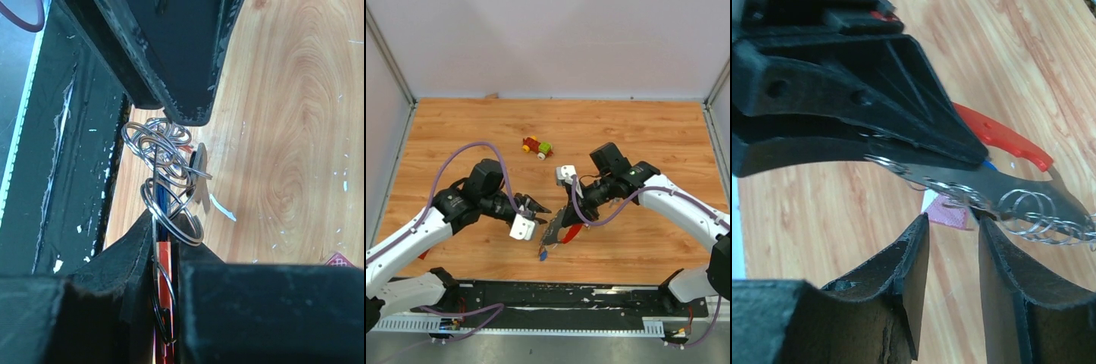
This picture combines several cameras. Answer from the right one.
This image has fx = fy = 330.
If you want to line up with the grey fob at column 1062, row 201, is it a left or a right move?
Going by the photo, right.
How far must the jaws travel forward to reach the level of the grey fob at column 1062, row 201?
0.028m in the pointing direction.
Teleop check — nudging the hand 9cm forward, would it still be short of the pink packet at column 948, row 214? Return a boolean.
True
